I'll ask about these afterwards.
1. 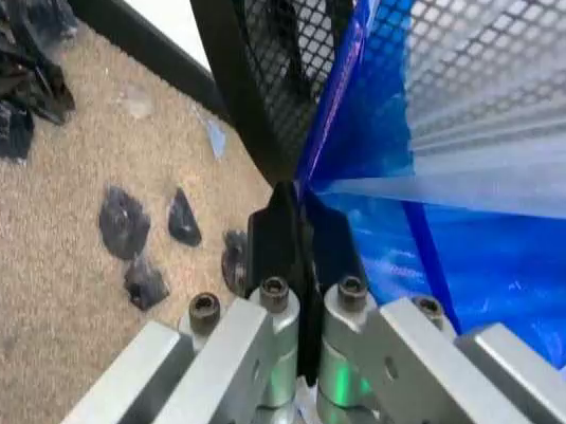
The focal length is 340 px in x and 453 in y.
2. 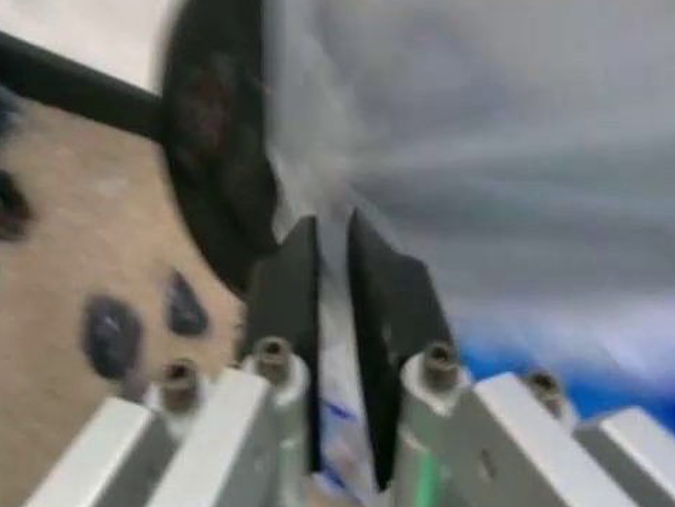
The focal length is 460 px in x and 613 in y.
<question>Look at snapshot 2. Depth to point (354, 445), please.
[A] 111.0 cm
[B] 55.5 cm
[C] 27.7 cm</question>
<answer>[B] 55.5 cm</answer>
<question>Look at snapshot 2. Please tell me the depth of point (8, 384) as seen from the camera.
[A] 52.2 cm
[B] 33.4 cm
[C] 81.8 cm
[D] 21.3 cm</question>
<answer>[B] 33.4 cm</answer>
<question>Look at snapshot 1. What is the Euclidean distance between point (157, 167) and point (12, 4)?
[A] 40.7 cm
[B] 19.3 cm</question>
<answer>[B] 19.3 cm</answer>
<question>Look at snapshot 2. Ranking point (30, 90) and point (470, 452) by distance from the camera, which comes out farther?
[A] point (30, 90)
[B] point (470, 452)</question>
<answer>[A] point (30, 90)</answer>
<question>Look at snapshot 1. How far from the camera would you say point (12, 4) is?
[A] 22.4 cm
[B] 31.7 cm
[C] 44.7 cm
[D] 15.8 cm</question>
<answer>[B] 31.7 cm</answer>
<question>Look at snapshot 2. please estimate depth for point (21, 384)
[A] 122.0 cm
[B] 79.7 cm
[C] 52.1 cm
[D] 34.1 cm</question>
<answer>[D] 34.1 cm</answer>
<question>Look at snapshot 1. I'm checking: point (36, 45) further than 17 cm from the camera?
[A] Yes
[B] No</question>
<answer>[A] Yes</answer>
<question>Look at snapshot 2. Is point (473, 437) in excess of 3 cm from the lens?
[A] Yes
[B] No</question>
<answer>[A] Yes</answer>
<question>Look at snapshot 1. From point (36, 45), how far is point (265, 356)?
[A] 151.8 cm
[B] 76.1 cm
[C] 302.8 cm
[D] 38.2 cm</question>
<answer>[D] 38.2 cm</answer>
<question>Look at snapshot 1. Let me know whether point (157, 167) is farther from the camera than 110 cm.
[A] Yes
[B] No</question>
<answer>[B] No</answer>
